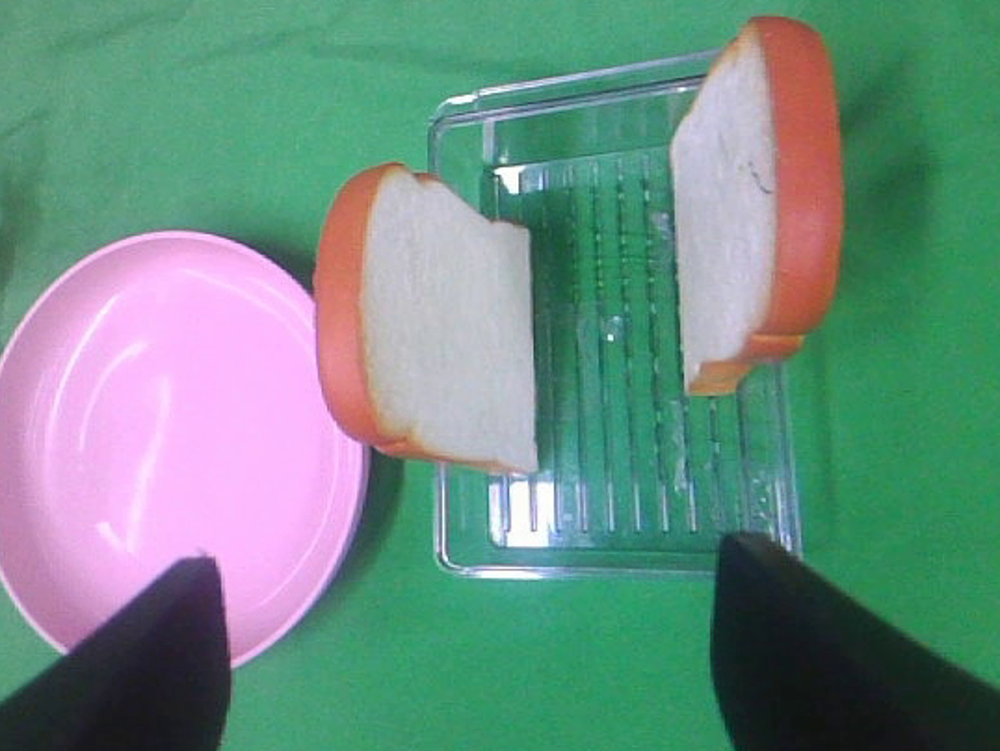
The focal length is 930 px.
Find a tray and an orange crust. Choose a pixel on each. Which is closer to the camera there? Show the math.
Tray: pixel (653, 469), depth ≈ 38.7 cm
Orange crust: pixel (802, 88), depth ≈ 26.6 cm
Comparison: 26.6 < 38.7
Closer to the camera: orange crust
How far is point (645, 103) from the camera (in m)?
0.388
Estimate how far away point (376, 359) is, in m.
0.291
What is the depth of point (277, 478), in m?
0.437
